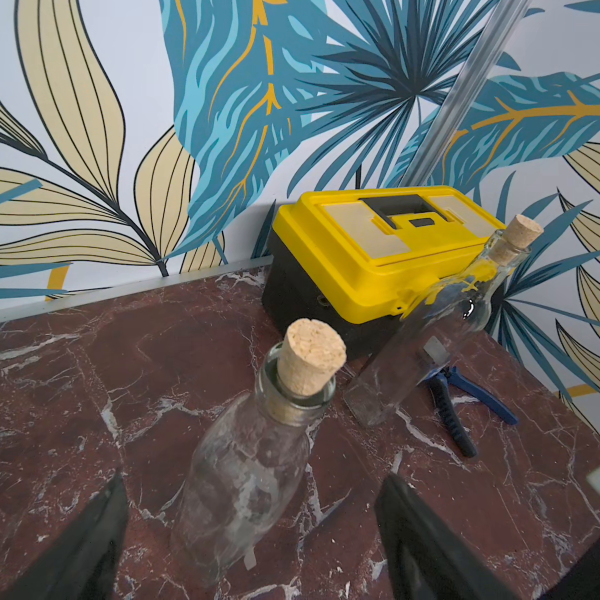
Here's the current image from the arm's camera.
fingers -> the cork stopper located at (312, 353): lateral, vertical, depth?
(A) right: 0.021 m, up: 0.019 m, forward: 0.035 m
(B) left: 0.021 m, up: 0.019 m, forward: 0.035 m
=> A
Estimate how far the bottle located at (242, 468) sits to the left or right of the gripper tips. Answer in metres.
=> Left: 0.005 m.
How far past the fingertips, in the pointing direction, is the yellow toolbox located at (382, 254)?
(A) 0.165 m
(B) 0.288 m
=> B
How far forward, along the gripper's axis, is the bottle located at (242, 468) from the tips of the jaws?
(A) 0.100 m
(B) 0.047 m
=> B
How far do I shift left or right to line up with the yellow toolbox located at (382, 254)?
(A) right: 0.142 m
(B) left: 0.142 m
=> A
